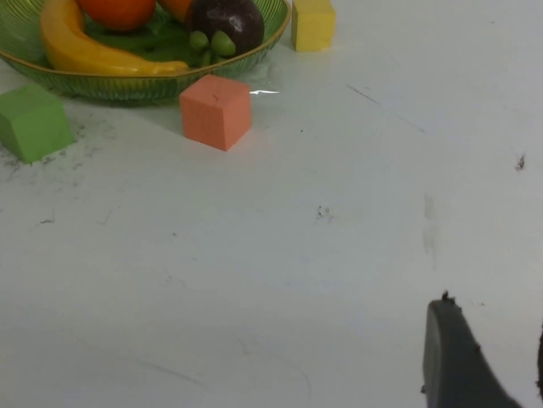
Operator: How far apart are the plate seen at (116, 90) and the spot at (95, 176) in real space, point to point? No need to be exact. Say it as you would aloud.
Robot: seventy-three millimetres
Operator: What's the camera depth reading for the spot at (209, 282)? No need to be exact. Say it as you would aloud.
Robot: two hundred seventy-seven millimetres
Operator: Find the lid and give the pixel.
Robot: lid not visible
